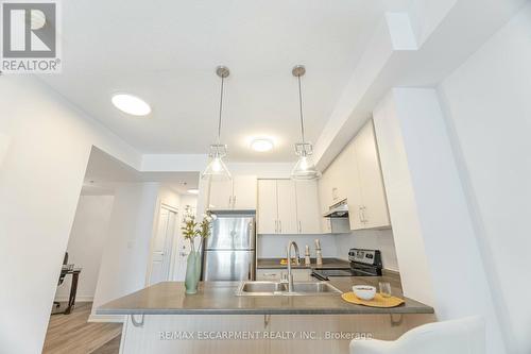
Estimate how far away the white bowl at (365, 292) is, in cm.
129.6
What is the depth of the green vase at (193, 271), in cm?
150.0
